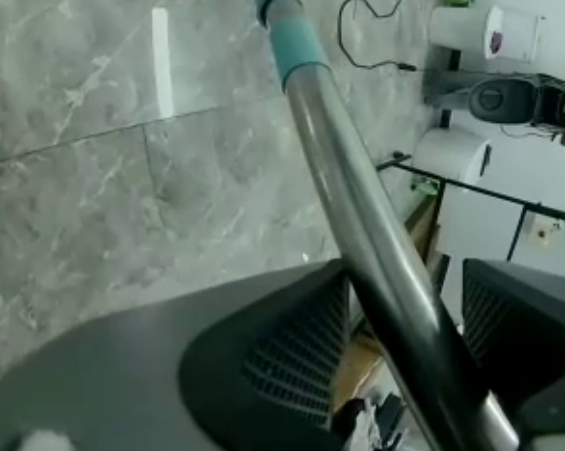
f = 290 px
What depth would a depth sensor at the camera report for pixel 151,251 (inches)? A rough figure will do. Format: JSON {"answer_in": 32}
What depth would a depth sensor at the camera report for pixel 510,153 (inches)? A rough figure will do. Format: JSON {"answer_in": 77}
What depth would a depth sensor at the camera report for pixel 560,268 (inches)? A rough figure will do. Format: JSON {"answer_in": 42}
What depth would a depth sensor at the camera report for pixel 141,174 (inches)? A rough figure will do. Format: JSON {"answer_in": 27}
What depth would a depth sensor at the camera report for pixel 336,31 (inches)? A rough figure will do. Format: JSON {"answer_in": 35}
